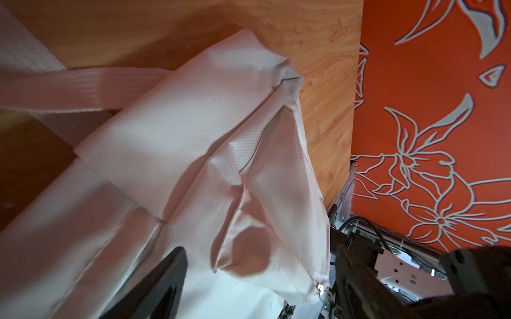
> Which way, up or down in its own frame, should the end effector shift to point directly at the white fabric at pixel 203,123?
Up.
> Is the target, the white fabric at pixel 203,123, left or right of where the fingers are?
left
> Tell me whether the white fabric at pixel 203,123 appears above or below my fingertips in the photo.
Above.
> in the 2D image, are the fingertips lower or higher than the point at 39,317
Higher.
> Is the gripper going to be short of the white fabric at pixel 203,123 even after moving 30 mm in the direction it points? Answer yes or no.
Yes.
